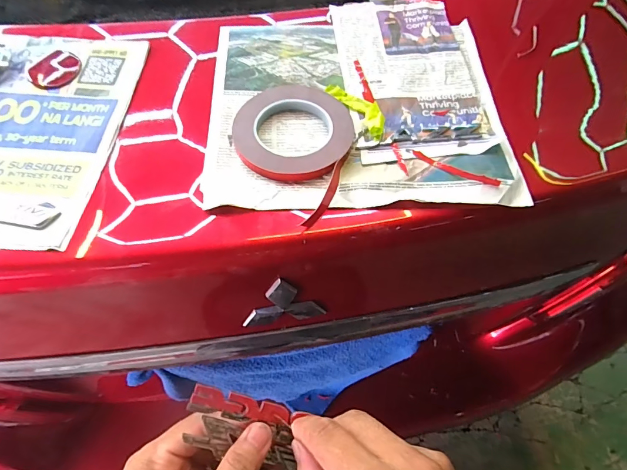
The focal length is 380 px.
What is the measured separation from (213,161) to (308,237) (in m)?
0.13

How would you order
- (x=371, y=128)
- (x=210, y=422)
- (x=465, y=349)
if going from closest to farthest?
(x=210, y=422)
(x=371, y=128)
(x=465, y=349)

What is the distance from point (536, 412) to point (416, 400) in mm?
871

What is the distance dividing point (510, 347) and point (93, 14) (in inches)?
34.52

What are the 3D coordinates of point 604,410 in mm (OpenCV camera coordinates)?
(1031, 621, 1332)

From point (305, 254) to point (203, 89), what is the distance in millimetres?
232

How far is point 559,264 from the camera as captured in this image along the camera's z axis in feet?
1.65

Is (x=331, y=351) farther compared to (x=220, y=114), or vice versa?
(x=331, y=351)

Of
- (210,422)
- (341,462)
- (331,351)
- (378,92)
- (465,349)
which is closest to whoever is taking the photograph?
(341,462)

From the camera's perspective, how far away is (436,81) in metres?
0.45

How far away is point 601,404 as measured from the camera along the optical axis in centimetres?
134.5

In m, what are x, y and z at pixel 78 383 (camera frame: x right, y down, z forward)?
(-0.407, 0.258, 0.651)

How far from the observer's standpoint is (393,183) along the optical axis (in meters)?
0.37

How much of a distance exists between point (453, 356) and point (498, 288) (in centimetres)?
28.1

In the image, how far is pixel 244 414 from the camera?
252 millimetres

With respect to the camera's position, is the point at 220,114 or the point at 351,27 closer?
the point at 220,114

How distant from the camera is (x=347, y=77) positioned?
1.462 ft

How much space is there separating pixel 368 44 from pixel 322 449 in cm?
44.9

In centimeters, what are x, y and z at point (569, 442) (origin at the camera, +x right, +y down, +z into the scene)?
(85.0, 68.8, 125.0)

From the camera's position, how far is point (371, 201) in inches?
14.00

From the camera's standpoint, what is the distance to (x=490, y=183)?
0.37 meters

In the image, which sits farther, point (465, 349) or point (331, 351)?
point (465, 349)

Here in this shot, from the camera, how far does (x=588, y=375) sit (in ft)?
4.60
